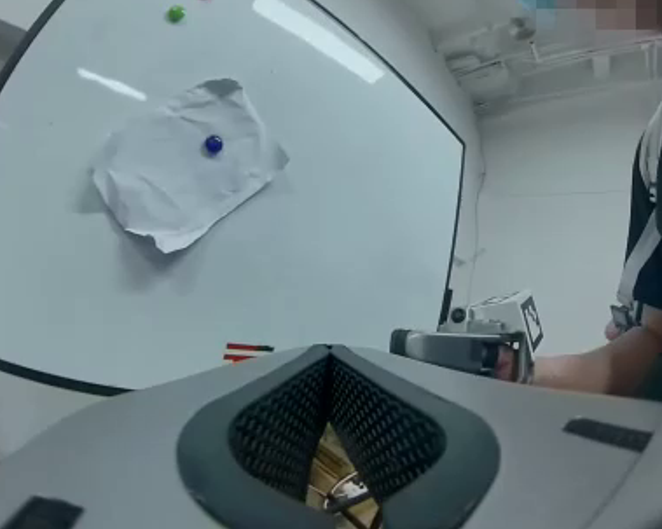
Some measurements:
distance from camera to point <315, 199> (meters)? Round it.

0.52 m from the camera.

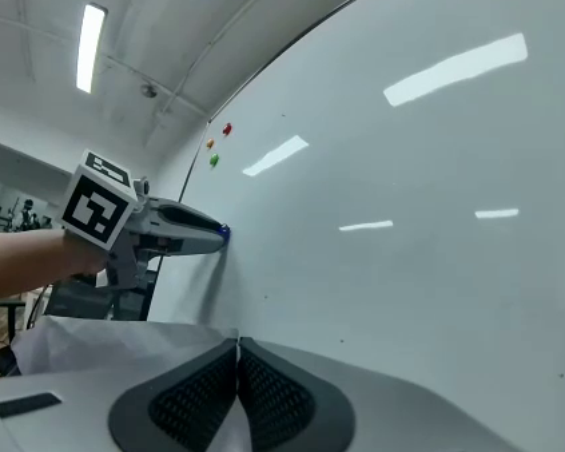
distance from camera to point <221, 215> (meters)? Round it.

0.32 m from the camera.

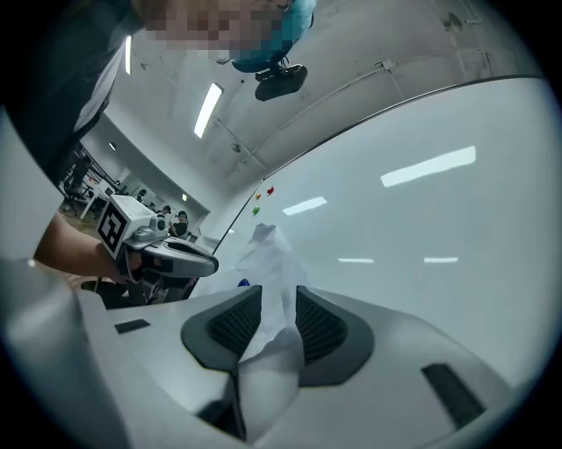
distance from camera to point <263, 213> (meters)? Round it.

0.35 m from the camera.

